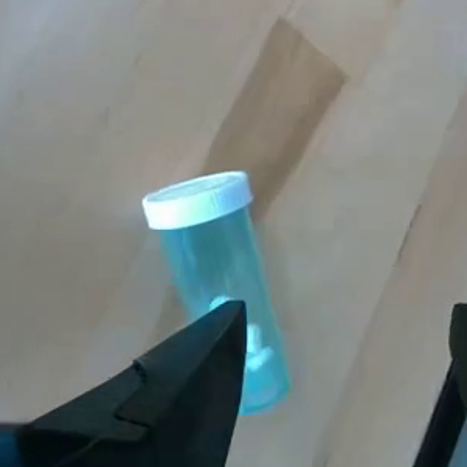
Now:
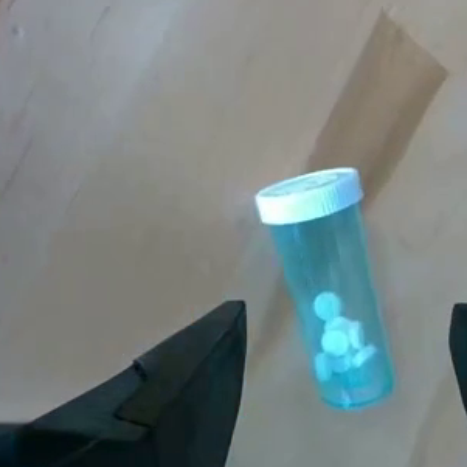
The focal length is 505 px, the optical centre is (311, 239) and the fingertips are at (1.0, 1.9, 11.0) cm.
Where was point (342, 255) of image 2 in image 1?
[236, 259]
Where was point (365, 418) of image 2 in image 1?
[262, 421]
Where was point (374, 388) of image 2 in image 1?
[270, 391]
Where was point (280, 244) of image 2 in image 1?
[170, 249]
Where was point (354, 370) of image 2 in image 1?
[250, 373]
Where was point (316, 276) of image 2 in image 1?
[210, 281]
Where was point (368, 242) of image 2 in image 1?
[261, 247]
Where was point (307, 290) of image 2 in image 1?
[201, 295]
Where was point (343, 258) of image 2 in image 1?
[237, 262]
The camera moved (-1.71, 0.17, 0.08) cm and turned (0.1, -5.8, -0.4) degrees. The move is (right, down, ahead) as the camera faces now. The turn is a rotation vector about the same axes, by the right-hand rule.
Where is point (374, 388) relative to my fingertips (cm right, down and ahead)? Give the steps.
Same point in image 1: (270, 391)
Lens distortion: small
With the camera's turn undone = (270, 391) rotated by (-0.1, 5.8, 0.4) degrees = (320, 391)
Parallax in x = 320 − 374 = -54 px
Pixels from centre = 320 − 311 = 9 px
Depth = (focal length × move right − pixels from centre × move ahead) / parallax = (505 × (-1.71) − 9 × 0.08) / (-54) = (-863.55 − 0.72) / (-54) = -864.27 / (-54) = 16.0 cm
Right of the camera = (x − centre x) × depth / focal length = (374 − 311) × 16.0 / 505 = 2.0 cm
Down from the camera = (y − centre y) × depth / focal length = (388 − 239) × 16.0 / 505 = 4.7 cm
Offset = (right, down, depth) − fingertips = (2.0, 4.7, 16.0) − (1.0, 1.9, 11.0) = (1.0, 2.8, 5.0) cm
Between the fingers? no
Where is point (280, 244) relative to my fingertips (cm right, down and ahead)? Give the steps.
Same point in image 1: (170, 249)
Lens distortion: small
With the camera's turn undone = (170, 249) rotated by (-0.1, 5.8, 0.4) degrees = (224, 249)
Parallax in x = 224 − 280 = -56 px
Pixels from centre = 224 − 311 = -87 px
Depth = (focal length × move right − pixels from centre × move ahead) / parallax = (505 × (-1.71) − (-87) × 0.08) / (-56) = (-863.55 − (-6.96)) / (-56) = -856.59 / (-56) = 15.3 cm
Right of the camera = (x − centre x) × depth / focal length = (280 − 311) × 15.3 / 505 = -0.9 cm
Down from the camera = (y − centre y) × depth / focal length = (244 − 239) × 15.3 / 505 = 0.2 cm
Offset = (right, down, depth) − fingertips = (-0.9, 0.2, 15.3) − (1.0, 1.9, 11.0) = (-1.9, -1.7, 4.3) cm
Between the fingers? no
